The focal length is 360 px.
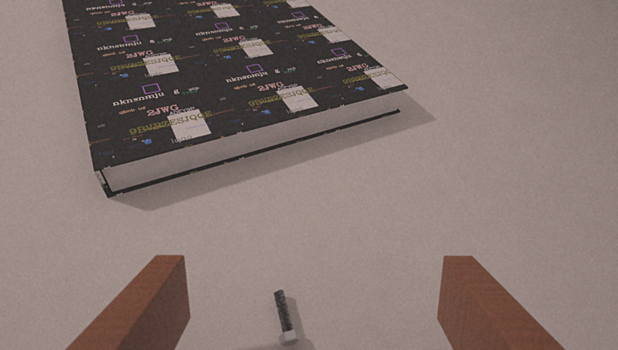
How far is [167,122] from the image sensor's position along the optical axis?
0.170 m

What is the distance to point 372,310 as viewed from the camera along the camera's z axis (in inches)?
5.29

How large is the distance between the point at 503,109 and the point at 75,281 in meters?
0.250

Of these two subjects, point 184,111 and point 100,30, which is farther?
point 100,30

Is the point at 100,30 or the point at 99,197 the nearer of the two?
the point at 99,197

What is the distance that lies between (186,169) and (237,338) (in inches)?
3.31

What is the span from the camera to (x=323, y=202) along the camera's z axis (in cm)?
16.8

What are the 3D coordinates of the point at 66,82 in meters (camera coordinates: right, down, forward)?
(-0.145, -0.055, 0.215)

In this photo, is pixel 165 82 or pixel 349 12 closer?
pixel 165 82

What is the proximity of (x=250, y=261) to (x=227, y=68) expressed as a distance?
11.7cm

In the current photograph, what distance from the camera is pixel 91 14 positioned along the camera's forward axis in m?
0.238

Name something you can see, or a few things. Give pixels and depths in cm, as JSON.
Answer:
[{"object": "book", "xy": [213, 83], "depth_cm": 19.5}, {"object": "bolt", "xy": [285, 321], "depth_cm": 12.4}]

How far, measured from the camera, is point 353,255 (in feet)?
0.492

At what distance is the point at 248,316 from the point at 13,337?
0.076 meters

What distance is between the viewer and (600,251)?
6.36 inches

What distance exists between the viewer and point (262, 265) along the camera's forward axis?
5.65 inches

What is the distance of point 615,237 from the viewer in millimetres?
168

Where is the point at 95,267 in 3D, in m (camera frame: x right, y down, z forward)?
(-0.082, 0.035, 0.137)
